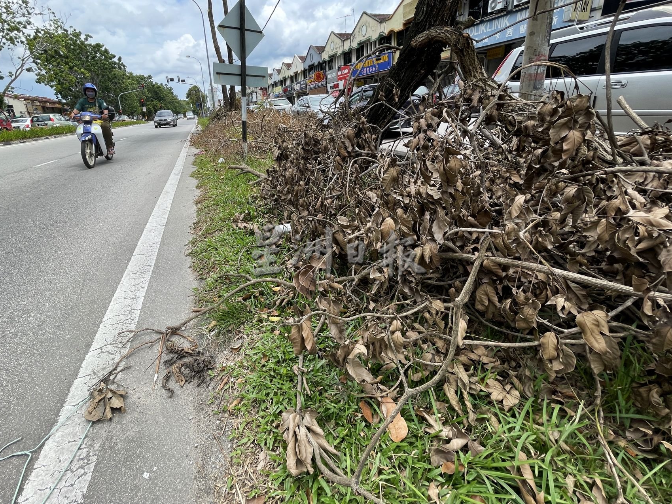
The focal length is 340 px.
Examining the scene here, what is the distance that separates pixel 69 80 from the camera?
36.6 meters

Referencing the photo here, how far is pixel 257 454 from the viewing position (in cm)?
154

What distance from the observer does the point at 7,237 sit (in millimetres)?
4101

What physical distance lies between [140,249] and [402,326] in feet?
10.6

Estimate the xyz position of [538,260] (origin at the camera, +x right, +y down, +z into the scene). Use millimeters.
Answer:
(950, 37, 1596)

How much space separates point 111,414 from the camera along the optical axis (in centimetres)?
179

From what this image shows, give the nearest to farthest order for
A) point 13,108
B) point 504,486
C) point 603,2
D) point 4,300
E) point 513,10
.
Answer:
point 504,486
point 4,300
point 603,2
point 513,10
point 13,108

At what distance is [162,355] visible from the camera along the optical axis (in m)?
2.19

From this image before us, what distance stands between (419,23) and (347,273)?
265 centimetres

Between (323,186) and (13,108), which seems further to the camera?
(13,108)

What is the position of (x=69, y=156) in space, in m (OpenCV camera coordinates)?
(-8.37, -3.01, 10.85)

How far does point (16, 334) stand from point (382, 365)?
8.30 feet

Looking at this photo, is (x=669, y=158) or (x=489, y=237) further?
(x=669, y=158)

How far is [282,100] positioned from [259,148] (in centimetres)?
1489

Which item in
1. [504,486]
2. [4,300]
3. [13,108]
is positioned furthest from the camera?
[13,108]

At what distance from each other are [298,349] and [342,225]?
1.04 metres

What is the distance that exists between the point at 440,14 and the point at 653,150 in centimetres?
228

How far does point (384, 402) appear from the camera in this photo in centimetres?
163

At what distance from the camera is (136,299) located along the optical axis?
110 inches

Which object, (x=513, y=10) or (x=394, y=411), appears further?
(x=513, y=10)

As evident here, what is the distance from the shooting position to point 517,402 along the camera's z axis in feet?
5.00

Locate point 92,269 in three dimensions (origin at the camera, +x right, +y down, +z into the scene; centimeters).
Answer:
(-236, 16, 334)

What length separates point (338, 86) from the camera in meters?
28.9
